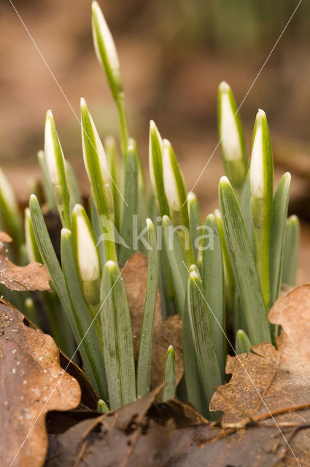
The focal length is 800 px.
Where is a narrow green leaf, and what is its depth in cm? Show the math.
Position in the image: (56, 275)
Edge pixels: (30, 198), (95, 386)
Apparent size = sqrt((95 - 30)^2 + (386 - 198)^2) = 199 px
Physical size ≈ 5.4 cm
Distance from the camera = focal length * physical size / apparent size = 800 * 5.4 / 199 = 21.7 cm
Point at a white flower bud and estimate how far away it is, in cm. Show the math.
Position in the image: (95, 147)
Edge pixels: (81, 98), (104, 183)
Apparent size = sqrt((104 - 81)^2 + (183 - 98)^2) = 88 px
Physical size ≈ 2.3 cm
Distance from the camera = focal length * physical size / apparent size = 800 * 2.3 / 88 = 20.9 cm
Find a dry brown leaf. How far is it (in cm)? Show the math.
Position in the image: (161, 325)
Edge pixels: (130, 257), (177, 382)
Apparent size = sqrt((177 - 130)^2 + (382 - 257)^2) = 134 px
Physical size ≈ 4.0 cm
Distance from the camera = focal length * physical size / apparent size = 800 * 4.0 / 134 = 23.9 cm
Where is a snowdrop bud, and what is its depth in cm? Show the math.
Position in the image: (95, 163)
Edge pixels: (82, 98), (107, 215)
Apparent size = sqrt((107 - 82)^2 + (215 - 98)^2) = 120 px
Physical size ≈ 3.2 cm
Distance from the camera = focal length * physical size / apparent size = 800 * 3.2 / 120 = 21.3 cm
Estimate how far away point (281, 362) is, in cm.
21.8
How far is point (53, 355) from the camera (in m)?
0.204
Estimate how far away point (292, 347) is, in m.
0.220
